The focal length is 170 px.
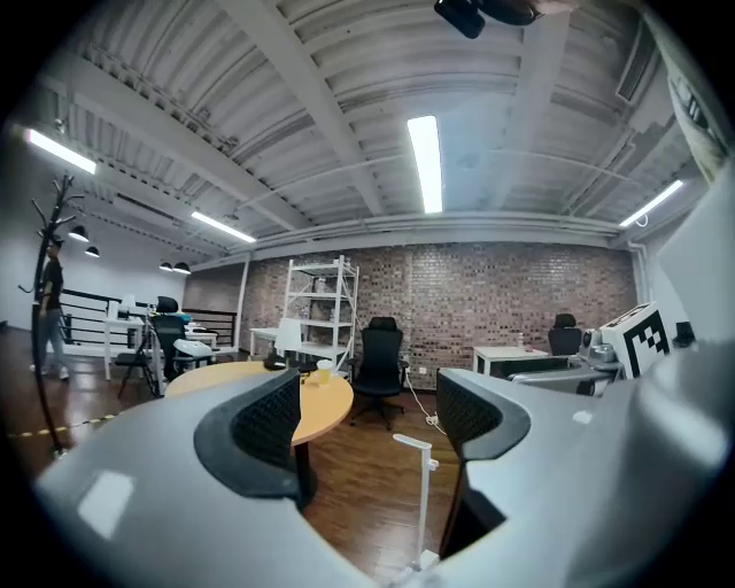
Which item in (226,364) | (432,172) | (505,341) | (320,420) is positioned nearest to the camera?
(320,420)

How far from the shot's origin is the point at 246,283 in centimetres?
388.2

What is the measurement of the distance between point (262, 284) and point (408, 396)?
3.769 meters

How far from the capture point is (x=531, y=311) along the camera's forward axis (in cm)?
200.1

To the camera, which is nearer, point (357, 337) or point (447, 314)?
point (447, 314)

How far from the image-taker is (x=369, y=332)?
6.929ft

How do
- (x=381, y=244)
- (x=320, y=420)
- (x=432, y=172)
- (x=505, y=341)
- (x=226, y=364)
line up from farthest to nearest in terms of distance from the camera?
(x=381, y=244) > (x=505, y=341) > (x=432, y=172) > (x=226, y=364) > (x=320, y=420)

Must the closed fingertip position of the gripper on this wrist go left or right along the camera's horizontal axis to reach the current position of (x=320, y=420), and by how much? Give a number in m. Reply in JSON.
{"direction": "left", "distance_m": 0.197}

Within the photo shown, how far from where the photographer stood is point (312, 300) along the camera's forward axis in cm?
314.2

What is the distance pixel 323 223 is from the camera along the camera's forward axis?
10.951 ft

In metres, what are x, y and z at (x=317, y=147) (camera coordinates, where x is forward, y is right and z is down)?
(1.569, -0.585, -1.591)

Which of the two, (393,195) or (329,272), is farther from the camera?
(329,272)

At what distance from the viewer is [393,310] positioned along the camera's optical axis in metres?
2.655

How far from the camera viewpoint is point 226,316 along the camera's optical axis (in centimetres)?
368.5

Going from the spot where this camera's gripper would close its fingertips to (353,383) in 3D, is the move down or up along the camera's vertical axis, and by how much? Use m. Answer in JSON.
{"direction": "down", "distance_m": 0.913}

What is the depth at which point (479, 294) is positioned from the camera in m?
2.295

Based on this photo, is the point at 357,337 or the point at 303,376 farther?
the point at 357,337

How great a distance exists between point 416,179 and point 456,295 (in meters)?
1.716

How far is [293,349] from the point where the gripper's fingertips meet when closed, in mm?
936

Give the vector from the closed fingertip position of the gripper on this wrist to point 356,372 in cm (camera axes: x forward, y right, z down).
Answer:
(253.3, -22.7, 128.5)

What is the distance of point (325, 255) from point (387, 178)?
1.790 metres

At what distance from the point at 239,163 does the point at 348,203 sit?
1.706 metres

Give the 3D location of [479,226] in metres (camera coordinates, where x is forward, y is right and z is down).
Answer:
(2.210, 1.595, -0.926)

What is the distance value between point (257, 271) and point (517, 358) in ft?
16.714

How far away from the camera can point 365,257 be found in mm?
2947

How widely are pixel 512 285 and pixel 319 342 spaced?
3.266 m

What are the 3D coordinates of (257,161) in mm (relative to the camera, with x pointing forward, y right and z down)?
(1663, -1417, -1629)
